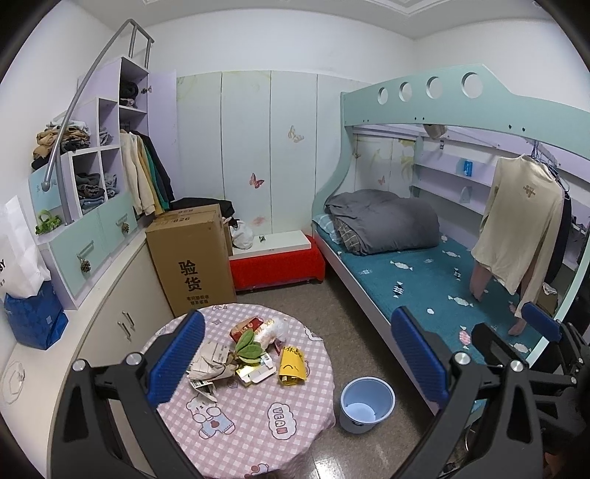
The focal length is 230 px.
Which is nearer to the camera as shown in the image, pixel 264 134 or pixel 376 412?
pixel 376 412

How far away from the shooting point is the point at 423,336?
0.08 meters

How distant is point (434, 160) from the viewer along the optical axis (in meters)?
1.84

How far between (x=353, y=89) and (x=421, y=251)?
1536 millimetres

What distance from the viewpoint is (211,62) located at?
1292 millimetres

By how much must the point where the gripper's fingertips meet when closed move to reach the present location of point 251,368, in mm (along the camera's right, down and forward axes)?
(-108, 255, 344)

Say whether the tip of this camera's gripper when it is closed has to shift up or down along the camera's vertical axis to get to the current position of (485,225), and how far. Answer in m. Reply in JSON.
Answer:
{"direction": "up", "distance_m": 0.135}

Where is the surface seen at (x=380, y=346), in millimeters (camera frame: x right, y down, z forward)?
(556, 670, 1337)

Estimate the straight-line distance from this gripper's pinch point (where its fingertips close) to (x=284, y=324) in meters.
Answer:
0.48

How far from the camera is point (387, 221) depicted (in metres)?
1.56

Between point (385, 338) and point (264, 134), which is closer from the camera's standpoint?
point (385, 338)

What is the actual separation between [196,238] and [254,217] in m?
0.85

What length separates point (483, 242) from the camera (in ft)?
2.70

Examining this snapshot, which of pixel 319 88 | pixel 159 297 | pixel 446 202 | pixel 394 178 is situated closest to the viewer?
pixel 159 297

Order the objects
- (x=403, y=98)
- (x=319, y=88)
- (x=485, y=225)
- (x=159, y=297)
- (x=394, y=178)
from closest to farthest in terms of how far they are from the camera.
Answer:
(x=485, y=225) < (x=403, y=98) < (x=159, y=297) < (x=319, y=88) < (x=394, y=178)

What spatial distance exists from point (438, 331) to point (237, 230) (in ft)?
5.04

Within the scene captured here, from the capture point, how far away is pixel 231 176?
176.9cm

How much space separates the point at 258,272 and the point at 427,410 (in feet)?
5.12

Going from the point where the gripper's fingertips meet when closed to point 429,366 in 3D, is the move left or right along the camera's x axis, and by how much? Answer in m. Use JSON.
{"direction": "right", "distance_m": 0.053}

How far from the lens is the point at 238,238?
1.77 meters

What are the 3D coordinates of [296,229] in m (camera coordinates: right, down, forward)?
(-0.007, -0.156, 2.125)

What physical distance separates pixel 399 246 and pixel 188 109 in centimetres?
198.1

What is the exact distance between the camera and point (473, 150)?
1.37 meters

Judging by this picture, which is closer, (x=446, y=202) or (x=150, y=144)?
(x=150, y=144)

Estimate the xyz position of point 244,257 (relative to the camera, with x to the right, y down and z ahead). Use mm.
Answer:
(-410, 83, 1737)

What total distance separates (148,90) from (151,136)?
1.342 ft

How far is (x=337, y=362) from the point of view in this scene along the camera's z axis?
4.153 feet
